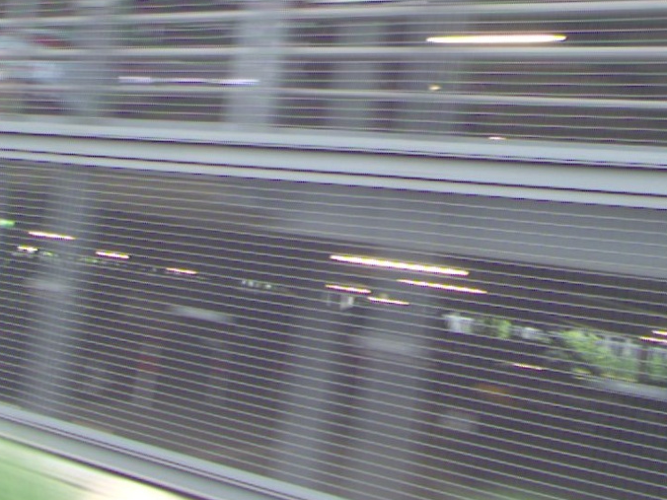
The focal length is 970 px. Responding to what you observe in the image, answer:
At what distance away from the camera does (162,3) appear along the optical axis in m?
6.01

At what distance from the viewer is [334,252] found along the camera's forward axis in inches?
226

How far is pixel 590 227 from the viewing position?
4765mm

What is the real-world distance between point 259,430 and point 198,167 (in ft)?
22.8

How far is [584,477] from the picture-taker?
12.1m

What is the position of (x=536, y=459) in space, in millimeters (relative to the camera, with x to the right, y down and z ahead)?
(2783, 2761, 13338)

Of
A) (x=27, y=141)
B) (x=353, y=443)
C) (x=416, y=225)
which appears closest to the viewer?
(x=416, y=225)

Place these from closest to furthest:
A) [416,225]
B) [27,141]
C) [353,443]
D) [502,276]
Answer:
[502,276] → [416,225] → [27,141] → [353,443]

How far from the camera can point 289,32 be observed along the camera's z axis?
18.0 feet

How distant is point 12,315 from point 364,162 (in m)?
2.79

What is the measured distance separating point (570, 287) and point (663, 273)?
0.43 meters

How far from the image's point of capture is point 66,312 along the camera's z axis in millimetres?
6260

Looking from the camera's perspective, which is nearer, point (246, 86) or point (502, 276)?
point (502, 276)

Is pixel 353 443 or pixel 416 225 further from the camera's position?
pixel 353 443

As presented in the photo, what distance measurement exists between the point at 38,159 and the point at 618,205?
3.81 metres

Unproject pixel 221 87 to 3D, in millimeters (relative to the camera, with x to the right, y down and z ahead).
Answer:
(-787, -1099, 6852)

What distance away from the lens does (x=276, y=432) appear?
1216 cm

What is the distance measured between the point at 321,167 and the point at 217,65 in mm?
991

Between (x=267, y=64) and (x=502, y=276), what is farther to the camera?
(x=267, y=64)

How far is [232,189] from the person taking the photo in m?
5.59

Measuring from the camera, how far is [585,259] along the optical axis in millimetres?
4810

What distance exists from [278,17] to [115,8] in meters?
1.26

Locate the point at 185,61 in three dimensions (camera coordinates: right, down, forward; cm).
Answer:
(-94, -116, 623)
